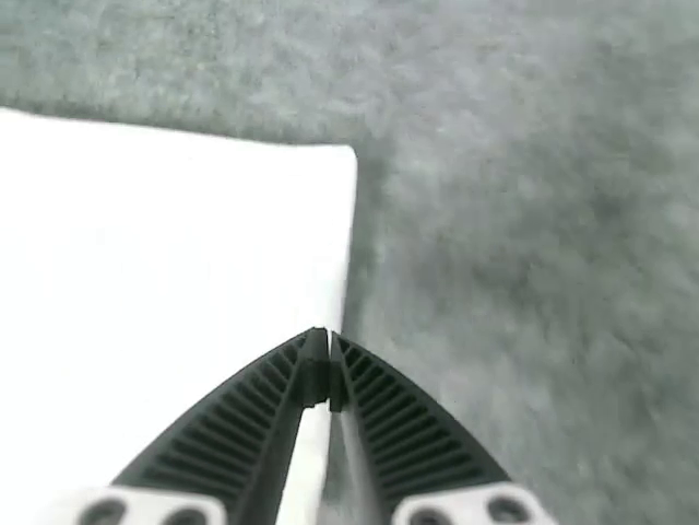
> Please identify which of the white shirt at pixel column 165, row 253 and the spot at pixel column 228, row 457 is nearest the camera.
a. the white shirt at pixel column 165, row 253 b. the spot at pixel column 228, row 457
b
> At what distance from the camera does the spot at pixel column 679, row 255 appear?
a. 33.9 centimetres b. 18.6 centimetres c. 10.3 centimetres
b
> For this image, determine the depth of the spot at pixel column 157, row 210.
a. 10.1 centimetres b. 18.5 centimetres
b
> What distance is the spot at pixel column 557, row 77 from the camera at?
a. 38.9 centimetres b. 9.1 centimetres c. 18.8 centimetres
c
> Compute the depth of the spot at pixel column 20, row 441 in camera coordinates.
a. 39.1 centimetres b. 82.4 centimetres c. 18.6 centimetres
c
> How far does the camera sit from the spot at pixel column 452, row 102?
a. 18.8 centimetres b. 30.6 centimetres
a
